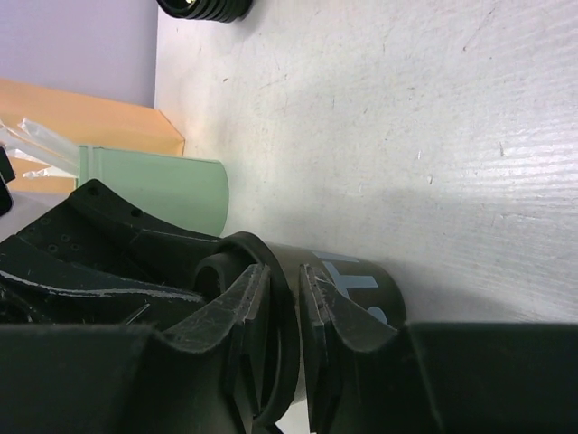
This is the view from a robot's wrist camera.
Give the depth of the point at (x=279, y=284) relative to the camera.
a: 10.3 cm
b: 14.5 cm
b
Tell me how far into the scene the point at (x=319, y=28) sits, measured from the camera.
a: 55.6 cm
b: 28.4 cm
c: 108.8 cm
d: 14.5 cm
b
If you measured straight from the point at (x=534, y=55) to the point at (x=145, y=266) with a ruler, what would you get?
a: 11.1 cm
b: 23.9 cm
b
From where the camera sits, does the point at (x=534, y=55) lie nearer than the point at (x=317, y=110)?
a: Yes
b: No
a
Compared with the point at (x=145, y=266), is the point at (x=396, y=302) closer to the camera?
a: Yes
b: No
a
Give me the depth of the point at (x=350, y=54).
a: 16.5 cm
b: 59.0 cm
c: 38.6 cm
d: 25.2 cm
d
